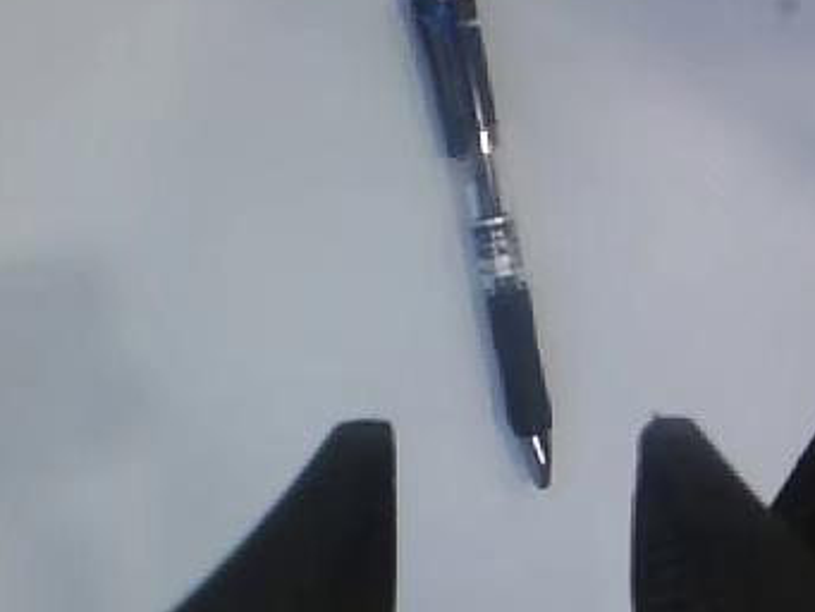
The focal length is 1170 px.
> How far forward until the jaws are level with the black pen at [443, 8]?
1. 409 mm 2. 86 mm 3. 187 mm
3. 187 mm
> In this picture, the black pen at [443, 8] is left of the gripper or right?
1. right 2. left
2. left
